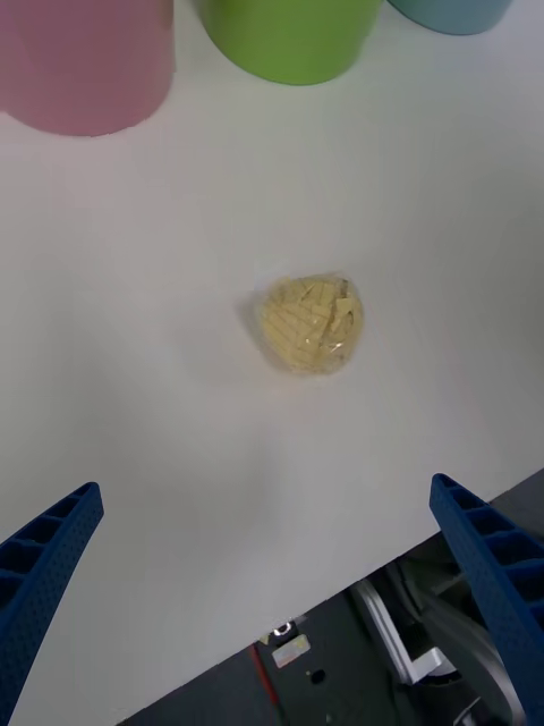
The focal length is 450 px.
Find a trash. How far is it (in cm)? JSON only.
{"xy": [312, 321], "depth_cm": 26.3}
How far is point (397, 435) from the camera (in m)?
0.316
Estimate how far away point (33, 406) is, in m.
0.282
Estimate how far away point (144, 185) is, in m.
0.340
